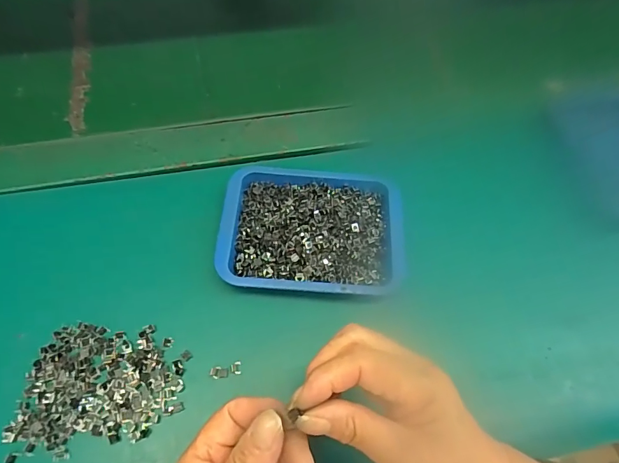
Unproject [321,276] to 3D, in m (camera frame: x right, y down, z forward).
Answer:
(0.010, 0.037, 0.338)

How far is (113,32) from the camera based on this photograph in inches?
19.44

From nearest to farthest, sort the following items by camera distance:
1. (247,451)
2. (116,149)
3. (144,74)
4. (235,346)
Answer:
(247,451)
(235,346)
(116,149)
(144,74)

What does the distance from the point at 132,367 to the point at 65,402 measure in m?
0.049

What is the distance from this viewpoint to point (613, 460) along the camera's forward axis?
93.7cm

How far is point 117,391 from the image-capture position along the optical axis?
30.1 centimetres

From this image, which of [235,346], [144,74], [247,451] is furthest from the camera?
[144,74]

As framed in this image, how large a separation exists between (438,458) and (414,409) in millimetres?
28

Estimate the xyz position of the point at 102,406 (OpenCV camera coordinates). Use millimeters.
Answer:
(-150, 127, 296)

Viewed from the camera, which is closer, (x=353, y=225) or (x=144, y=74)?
(x=353, y=225)

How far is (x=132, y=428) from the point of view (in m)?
0.291

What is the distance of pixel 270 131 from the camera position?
0.427m

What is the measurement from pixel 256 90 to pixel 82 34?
9.06 inches

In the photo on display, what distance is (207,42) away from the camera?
0.489 m

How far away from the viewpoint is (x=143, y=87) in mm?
454

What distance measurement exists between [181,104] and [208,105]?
2.9 cm

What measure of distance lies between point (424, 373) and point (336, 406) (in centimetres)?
4.9

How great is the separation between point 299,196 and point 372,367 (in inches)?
7.84

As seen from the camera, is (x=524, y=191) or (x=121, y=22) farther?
(x=121, y=22)

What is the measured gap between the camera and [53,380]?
0.992 feet

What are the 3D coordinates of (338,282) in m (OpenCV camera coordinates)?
(0.024, 0.043, 0.340)

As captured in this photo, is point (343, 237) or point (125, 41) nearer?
point (343, 237)

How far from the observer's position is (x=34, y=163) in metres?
0.399
